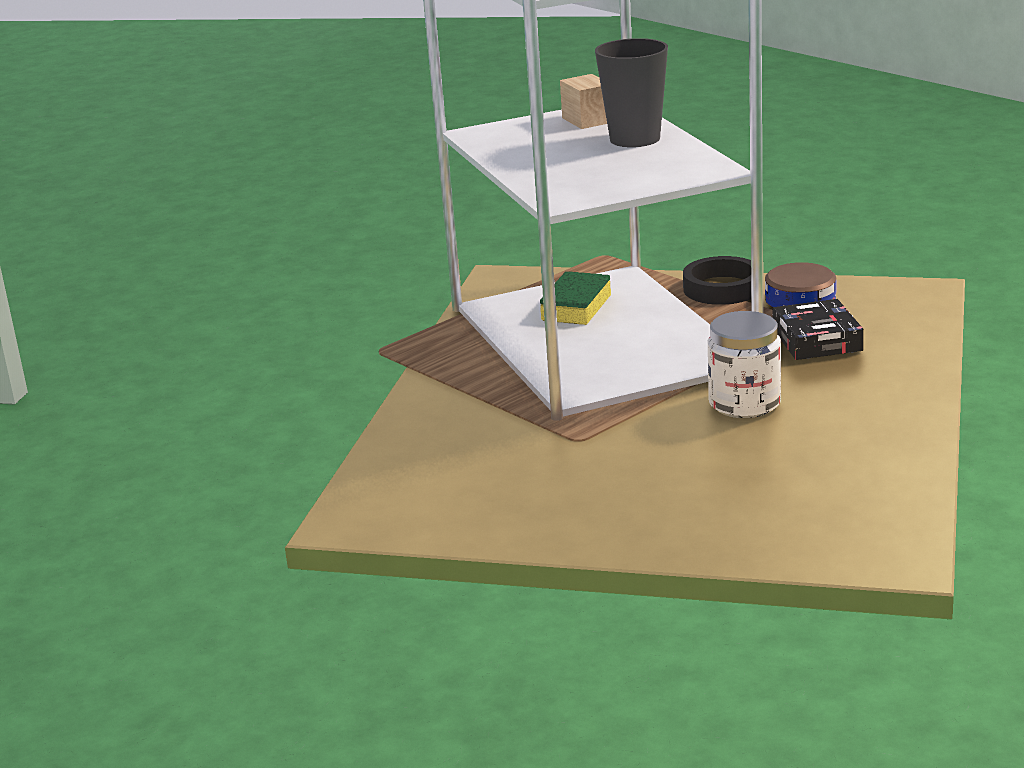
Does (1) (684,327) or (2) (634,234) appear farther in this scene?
(2) (634,234)

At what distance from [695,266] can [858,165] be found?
9.312 ft

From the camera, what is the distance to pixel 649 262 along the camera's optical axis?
431.5cm

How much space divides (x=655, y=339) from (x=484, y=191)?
9.602 ft

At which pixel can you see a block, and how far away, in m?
[582,101], 1.991 m

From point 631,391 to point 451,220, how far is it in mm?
350

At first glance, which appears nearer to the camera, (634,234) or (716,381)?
(716,381)

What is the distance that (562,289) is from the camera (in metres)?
2.077

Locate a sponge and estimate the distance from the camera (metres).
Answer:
(579, 296), 2.054 metres

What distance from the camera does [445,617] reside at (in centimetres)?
295.6

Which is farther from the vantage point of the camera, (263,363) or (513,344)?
(263,363)

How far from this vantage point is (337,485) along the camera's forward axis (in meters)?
1.761

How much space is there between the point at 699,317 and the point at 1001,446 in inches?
59.53

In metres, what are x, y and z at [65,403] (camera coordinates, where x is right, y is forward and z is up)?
(-0.993, 3.824, -0.043)

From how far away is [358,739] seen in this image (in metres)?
2.671

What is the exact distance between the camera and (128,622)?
3.013 metres

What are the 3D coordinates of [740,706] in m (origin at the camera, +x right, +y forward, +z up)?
(0.356, 2.676, -0.502)

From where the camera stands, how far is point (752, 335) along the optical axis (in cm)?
178.8

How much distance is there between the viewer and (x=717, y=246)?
4.378 meters
